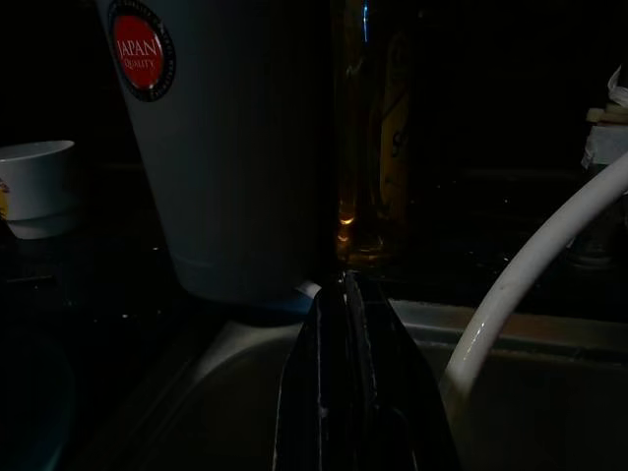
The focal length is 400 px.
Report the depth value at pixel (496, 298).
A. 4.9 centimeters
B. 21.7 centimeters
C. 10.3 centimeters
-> C. 10.3 centimeters
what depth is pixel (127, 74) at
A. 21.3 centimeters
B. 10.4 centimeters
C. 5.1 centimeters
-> A. 21.3 centimeters
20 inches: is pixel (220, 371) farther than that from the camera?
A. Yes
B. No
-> B. No
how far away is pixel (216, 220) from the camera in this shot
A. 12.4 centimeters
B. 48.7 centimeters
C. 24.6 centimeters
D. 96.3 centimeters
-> C. 24.6 centimeters
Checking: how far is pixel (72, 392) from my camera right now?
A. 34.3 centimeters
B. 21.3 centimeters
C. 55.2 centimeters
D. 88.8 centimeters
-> B. 21.3 centimeters
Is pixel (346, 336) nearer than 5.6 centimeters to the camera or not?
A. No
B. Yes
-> A. No
